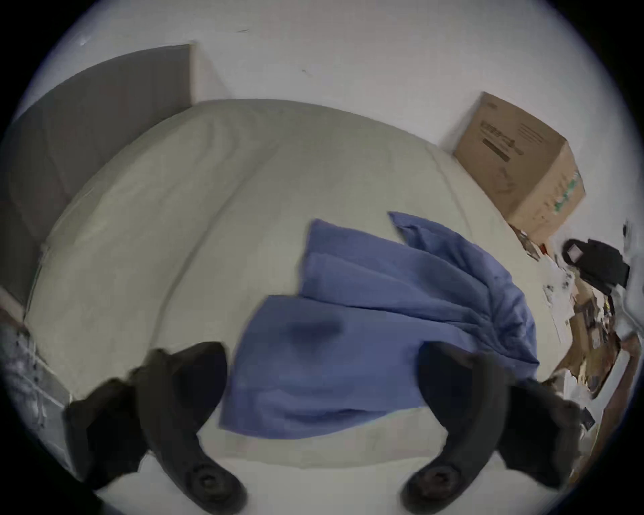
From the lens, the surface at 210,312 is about 0.16 metres away.
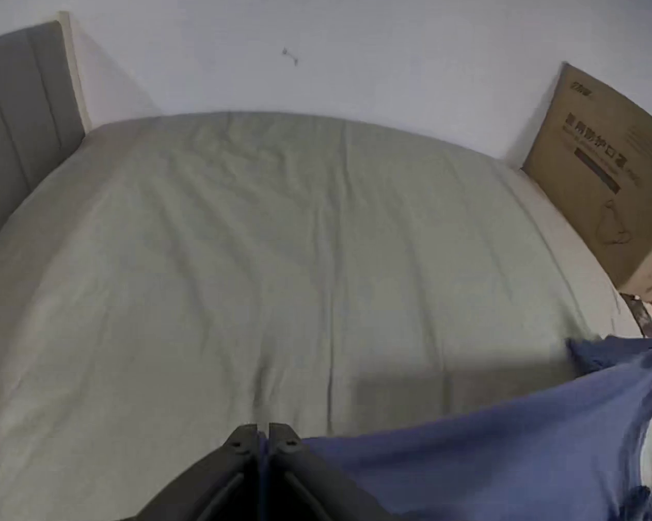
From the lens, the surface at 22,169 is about 0.35 metres away.
